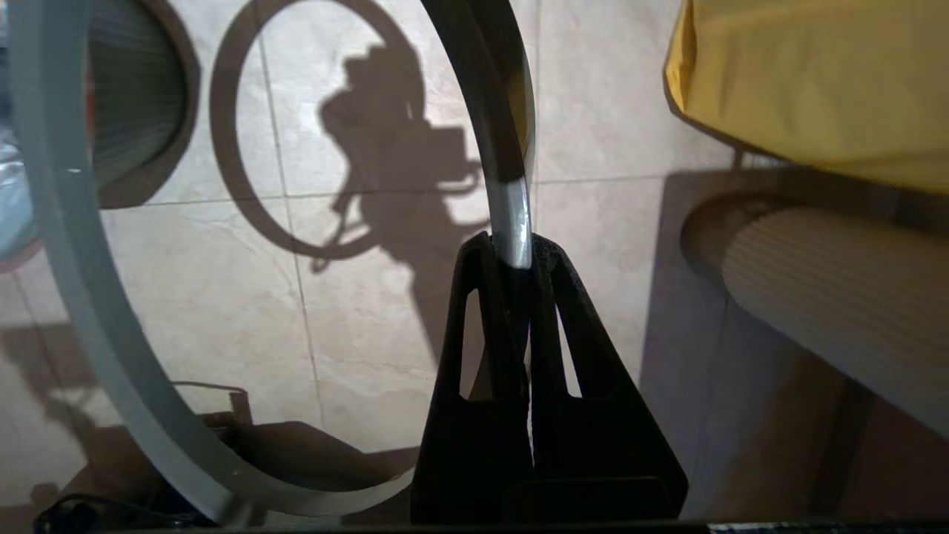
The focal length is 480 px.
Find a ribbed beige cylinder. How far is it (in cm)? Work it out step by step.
Pixel: (830, 297)
Endpoints: (826, 360), (908, 231)
Size in the image = sqrt((908 - 826)^2 + (360 - 231)^2) = 153 px
Real size ≈ 14.3 cm
Depth = focal length * real size / size in the image = 480 * 14.3 / 153 = 44.9 cm
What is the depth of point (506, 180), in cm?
12.1
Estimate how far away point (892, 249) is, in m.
0.432
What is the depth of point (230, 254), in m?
0.577
